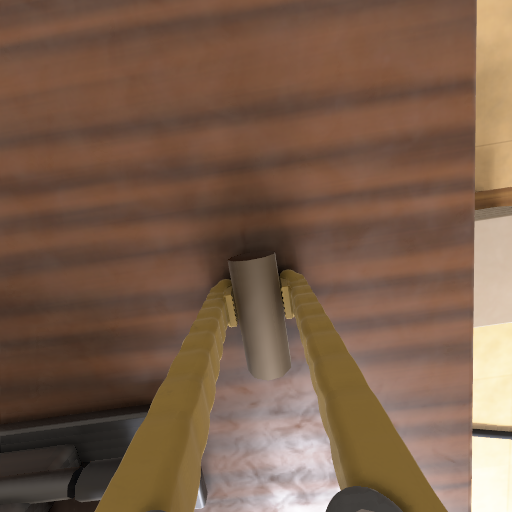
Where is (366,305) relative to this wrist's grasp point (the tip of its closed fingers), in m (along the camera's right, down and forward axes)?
(0.123, 0.015, 0.012)

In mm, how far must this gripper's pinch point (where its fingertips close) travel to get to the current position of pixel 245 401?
145

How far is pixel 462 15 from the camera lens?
0.195 m

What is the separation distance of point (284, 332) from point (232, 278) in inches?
2.93

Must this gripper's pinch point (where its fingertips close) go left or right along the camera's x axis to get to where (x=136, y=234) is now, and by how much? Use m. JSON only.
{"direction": "left", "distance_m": 0.133}

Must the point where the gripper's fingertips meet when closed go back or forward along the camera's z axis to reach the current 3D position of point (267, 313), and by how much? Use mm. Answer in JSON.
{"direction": "back", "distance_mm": 35}

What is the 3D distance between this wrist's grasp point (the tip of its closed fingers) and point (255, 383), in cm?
11.9

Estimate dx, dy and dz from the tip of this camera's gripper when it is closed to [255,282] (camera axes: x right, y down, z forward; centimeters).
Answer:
(-0.3, -1.8, -4.1)

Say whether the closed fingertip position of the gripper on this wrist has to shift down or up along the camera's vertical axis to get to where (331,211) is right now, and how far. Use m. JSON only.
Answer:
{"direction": "up", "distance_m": 0.089}

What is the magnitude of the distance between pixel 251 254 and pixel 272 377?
12.2 centimetres

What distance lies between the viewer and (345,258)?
0.233 metres

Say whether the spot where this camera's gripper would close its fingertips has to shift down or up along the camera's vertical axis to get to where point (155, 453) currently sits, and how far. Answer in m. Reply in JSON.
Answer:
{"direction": "down", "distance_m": 0.019}

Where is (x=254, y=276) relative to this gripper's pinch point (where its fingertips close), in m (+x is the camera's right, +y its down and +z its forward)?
(-0.004, -0.023, -0.042)

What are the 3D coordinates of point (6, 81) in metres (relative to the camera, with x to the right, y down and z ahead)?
(-0.243, -0.170, 0.206)

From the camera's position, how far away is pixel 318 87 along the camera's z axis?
20.5 centimetres

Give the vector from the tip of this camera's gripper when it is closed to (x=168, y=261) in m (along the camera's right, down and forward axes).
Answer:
(-0.100, -0.035, 0.005)

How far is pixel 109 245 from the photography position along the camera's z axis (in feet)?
0.761

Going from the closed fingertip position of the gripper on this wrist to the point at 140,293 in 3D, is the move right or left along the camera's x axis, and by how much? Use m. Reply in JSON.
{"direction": "left", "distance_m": 0.135}

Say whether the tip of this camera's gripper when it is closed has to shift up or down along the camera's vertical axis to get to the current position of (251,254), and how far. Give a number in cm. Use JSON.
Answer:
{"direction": "up", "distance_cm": 4.3}

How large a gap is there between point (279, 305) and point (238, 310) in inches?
1.61
